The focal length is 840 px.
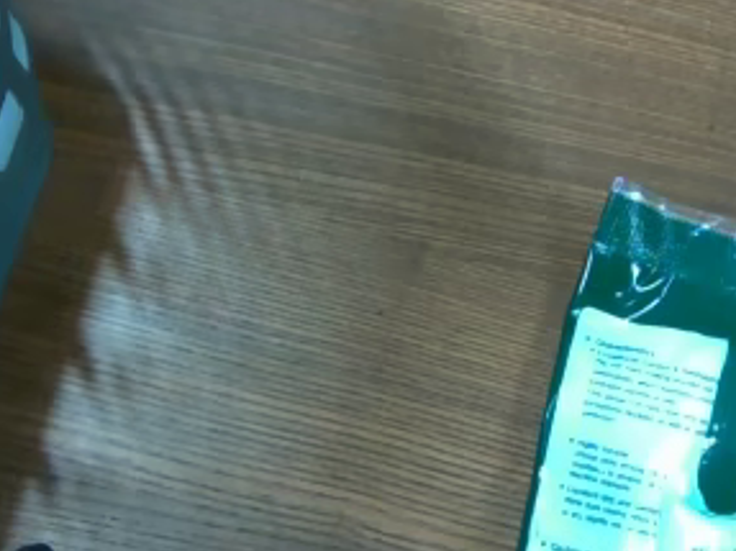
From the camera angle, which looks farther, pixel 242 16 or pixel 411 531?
pixel 242 16

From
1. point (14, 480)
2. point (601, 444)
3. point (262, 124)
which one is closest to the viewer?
point (601, 444)

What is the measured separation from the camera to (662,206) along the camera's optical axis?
282mm

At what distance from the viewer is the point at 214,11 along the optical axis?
31.7cm

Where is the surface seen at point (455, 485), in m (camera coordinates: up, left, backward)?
(-0.069, -0.029, -0.272)

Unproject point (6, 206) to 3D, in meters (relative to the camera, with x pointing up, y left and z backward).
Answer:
(0.020, 0.103, -0.272)

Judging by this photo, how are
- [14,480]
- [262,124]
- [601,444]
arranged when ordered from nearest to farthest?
[601,444] → [14,480] → [262,124]

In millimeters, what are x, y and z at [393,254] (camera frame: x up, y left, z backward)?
(7, -10, -292)

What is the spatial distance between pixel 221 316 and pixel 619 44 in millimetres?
174

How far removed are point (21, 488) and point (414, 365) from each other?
12.6 cm

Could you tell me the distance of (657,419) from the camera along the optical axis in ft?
0.85

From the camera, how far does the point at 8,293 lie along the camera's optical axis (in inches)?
11.73

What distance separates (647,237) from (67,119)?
0.20 m

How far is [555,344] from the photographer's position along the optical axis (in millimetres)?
281

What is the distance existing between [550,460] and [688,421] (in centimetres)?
4.8

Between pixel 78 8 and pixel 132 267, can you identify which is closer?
pixel 132 267

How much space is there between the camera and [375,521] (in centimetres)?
27.2

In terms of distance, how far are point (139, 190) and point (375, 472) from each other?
0.12 m

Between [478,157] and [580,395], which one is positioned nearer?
[580,395]

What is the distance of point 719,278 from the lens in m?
0.27

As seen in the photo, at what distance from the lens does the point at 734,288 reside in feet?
0.88

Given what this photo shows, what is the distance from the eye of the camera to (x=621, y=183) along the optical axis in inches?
11.37
